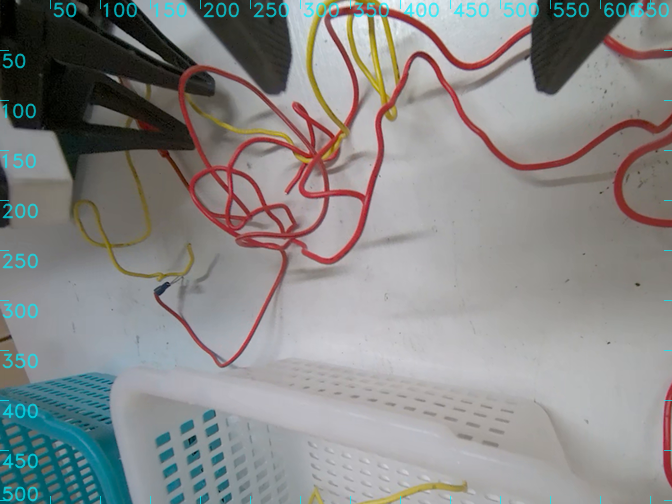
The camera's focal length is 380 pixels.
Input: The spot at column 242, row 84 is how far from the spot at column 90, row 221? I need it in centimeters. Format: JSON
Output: {"estimate_cm": 23.5}
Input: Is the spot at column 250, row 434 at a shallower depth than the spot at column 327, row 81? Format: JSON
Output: {"estimate": false}
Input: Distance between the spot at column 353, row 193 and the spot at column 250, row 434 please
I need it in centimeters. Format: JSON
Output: {"estimate_cm": 17.8}
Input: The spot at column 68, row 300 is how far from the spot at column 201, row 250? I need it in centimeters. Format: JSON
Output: {"estimate_cm": 23.6}
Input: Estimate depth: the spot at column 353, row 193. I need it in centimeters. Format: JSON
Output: {"estimate_cm": 23.8}
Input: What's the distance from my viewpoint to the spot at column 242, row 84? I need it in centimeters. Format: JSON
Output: {"estimate_cm": 27.3}
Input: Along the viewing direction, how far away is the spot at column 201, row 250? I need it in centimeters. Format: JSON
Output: {"estimate_cm": 33.1}
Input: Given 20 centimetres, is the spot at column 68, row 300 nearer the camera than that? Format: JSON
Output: {"estimate": false}
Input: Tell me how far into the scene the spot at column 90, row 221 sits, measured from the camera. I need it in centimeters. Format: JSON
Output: {"estimate_cm": 41.5}
